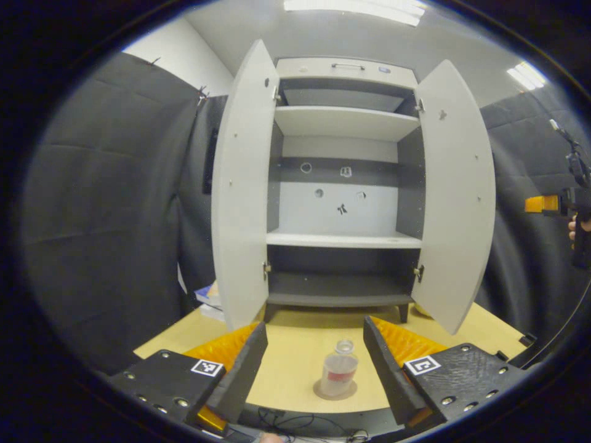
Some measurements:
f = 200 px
Is the surface at <383, 147> further away from the camera than the surface at <227, 117>?
A. No B. Yes

B

distance from the surface at <407, 217> to the cabinet seen at <345, 203>?
A. 68.3 cm B. 25.9 cm C. 42.1 cm D. 16.0 cm

B

closer to camera: the surface at <416, 230> or the cabinet seen at <345, 203>?
A. the surface at <416, 230> B. the cabinet seen at <345, 203>

A

Which has the larger distance to the camera, the surface at <349, 365> or the surface at <183, 195>?
A. the surface at <349, 365> B. the surface at <183, 195>

B

In terms of distance from the camera, by what margin does the surface at <407, 217> exceed the surface at <257, 197>?
A. 19.5 cm B. 9.6 cm

A

Distance, the surface at <257, 197> to the surface at <349, 365>?
A. 46.2 cm B. 27.4 cm

A

